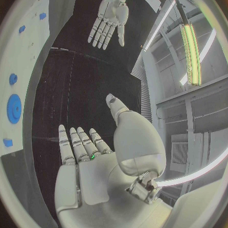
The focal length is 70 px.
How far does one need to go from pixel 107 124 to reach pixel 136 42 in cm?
100.6

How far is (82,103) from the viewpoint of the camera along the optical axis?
28.59 inches

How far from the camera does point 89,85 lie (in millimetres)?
760

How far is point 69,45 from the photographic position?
0.584 meters

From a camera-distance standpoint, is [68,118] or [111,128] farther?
[111,128]

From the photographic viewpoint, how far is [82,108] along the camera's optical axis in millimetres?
728

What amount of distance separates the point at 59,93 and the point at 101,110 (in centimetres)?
52.5

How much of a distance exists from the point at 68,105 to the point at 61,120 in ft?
0.474

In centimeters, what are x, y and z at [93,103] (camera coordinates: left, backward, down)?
(24.2, -78.0, -9.3)

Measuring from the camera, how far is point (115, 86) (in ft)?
2.983

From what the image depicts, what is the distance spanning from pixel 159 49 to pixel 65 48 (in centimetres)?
297.5

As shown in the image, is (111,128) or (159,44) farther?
(159,44)

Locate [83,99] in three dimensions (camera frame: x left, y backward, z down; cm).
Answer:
(34.5, -73.0, -12.7)

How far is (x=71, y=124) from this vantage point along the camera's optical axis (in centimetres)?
67.0

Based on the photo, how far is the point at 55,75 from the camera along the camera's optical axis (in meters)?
0.562

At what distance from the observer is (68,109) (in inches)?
25.64
